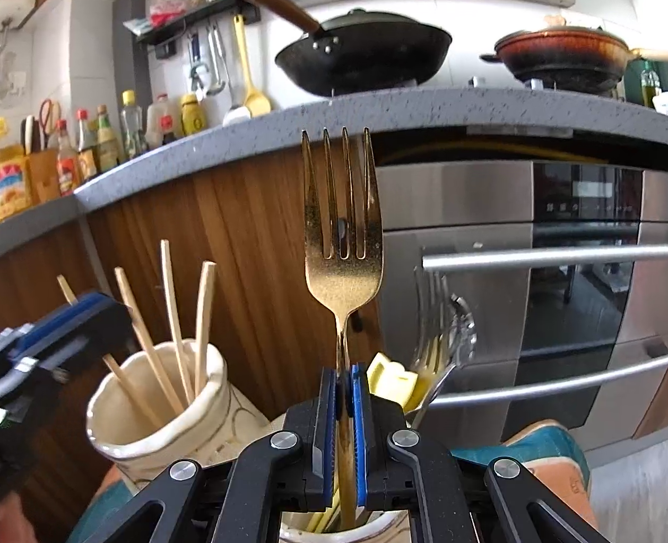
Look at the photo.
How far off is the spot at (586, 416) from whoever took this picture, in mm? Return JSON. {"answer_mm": 441}
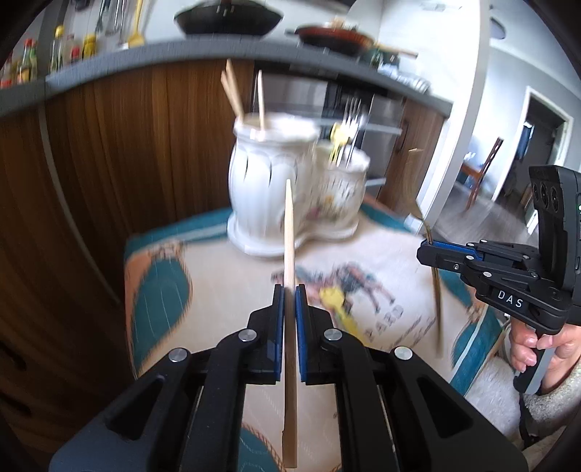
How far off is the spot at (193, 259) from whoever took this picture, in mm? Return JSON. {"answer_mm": 248}
